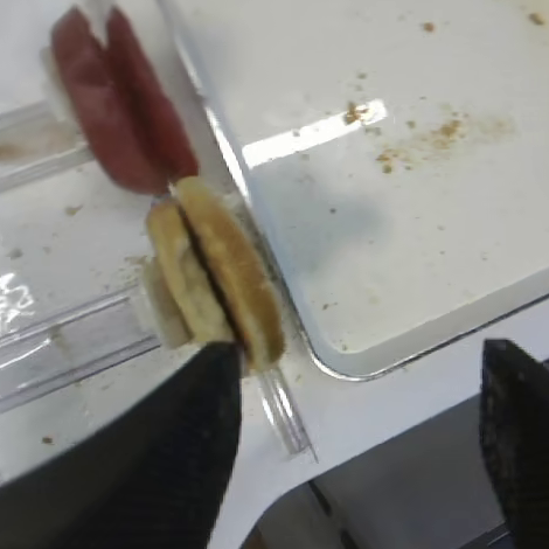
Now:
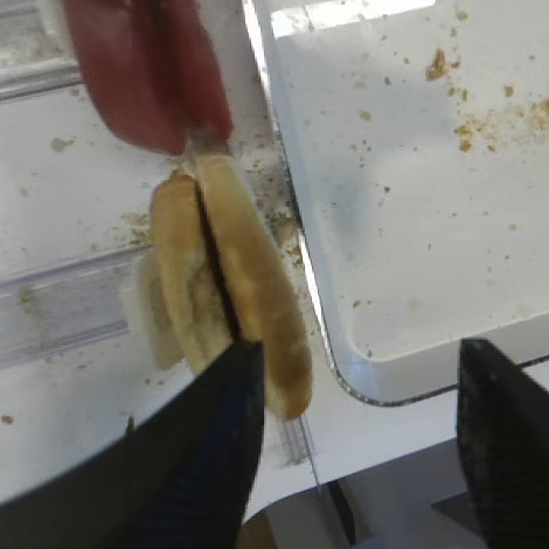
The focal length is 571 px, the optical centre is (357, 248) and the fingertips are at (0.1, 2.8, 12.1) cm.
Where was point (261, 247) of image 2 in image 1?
[228, 219]
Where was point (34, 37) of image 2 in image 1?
[46, 135]
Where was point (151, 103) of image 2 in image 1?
[137, 154]
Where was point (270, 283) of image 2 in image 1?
[239, 241]
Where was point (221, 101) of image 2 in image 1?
[186, 142]
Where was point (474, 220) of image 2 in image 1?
[408, 225]
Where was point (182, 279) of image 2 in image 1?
[174, 258]
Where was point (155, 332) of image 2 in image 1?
[162, 319]
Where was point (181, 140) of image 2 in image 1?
[164, 183]
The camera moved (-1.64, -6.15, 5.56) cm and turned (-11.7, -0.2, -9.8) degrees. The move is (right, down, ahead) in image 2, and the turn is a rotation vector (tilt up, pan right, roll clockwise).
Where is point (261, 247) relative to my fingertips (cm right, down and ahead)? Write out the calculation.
In image 1: (228, 219)
Lens distortion: small
Without the rotation = (228, 219) rotated by (11.7, 0.2, 9.8) degrees = (243, 77)
Parallax in y = 77 - 247 = -170 px
Pixels from centre = 77 - 248 = -171 px
Depth = (focal length × move down - pixels from centre × move ahead) / parallax = (571 × (-6.15) - (-171) × 5.56) / (-170) = (-3511.65 - (-950.76)) / (-170) = -2560.89 / (-170) = 15.1 cm
Right of the camera = (x - centre x) × depth / focal length = (261 - 357) × 15.1 / 571 = -2.5 cm
Down from the camera = (y - centre y) × depth / focal length = (247 - 248) × 15.1 / 571 = 0.0 cm
From the fingertips = (right, down, depth) - fingertips = (-2.5, 0.0, 15.1) - (0.1, 2.8, 12.1) = (-2.6, -2.8, 3.0) cm
Is that point where the fingertips would close? no
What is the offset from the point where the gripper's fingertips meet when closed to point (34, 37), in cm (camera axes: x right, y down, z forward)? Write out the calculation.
In image 1: (46, 135)
Lens distortion: small
Without the rotation = (46, 135) rotated by (11.7, 0.2, 9.8) degrees = (61, -49)
Parallax in y = -49 - 37 = -86 px
Pixels from centre = -49 - 248 = -297 px
Depth = (focal length × move down - pixels from centre × move ahead) / parallax = (571 × (-6.15) - (-297) × 5.56) / (-86) = (-3511.65 - (-1651.32)) / (-86) = -1860.33 / (-86) = 21.6 cm
Right of the camera = (x - centre x) × depth / focal length = (34 - 357) × 21.6 / 571 = -12.2 cm
Down from the camera = (y - centre y) × depth / focal length = (37 - 248) × 21.6 / 571 = -8.0 cm
From the fingertips = (right, down, depth) - fingertips = (-12.2, -8.0, 21.6) - (0.1, 2.8, 12.1) = (-12.3, -10.8, 9.5) cm
Is that point where the fingertips would close? no
